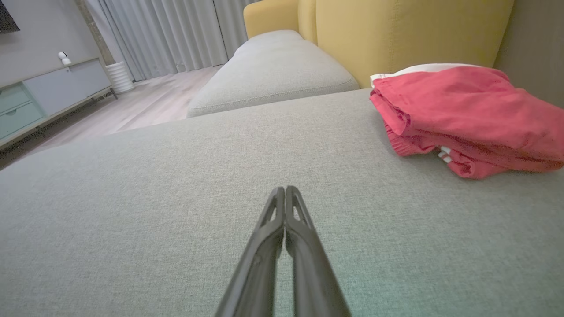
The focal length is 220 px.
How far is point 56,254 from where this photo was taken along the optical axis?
0.206 m

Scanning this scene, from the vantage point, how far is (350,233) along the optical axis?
6.98 inches

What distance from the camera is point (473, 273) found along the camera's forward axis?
14.4 cm

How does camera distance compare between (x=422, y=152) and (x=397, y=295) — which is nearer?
(x=397, y=295)

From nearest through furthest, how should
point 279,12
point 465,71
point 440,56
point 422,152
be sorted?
point 422,152 → point 465,71 → point 440,56 → point 279,12

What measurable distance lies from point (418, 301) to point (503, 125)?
16.6 cm

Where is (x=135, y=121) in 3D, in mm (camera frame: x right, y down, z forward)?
(-1257, -467, 1827)

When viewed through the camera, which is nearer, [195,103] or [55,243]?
[55,243]

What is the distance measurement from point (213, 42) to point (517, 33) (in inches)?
149.53

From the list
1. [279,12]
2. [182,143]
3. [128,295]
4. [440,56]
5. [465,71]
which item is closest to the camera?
[128,295]

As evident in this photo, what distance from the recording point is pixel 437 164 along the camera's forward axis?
219 millimetres

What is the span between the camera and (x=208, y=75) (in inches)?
118.25

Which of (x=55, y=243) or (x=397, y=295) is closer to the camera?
(x=397, y=295)

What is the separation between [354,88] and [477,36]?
306 millimetres

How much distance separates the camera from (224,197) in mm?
225

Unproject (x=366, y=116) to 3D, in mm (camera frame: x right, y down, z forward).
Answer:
(125, -88, 319)

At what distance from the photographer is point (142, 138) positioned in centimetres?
39.3

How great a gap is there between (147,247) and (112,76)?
364.5cm

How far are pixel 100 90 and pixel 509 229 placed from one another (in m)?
3.491

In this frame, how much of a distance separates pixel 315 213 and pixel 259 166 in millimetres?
94

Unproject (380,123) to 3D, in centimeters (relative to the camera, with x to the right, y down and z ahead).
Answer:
(13.6, -7.3, 29.7)

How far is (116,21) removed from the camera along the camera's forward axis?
3117 millimetres

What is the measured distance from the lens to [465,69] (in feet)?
0.822
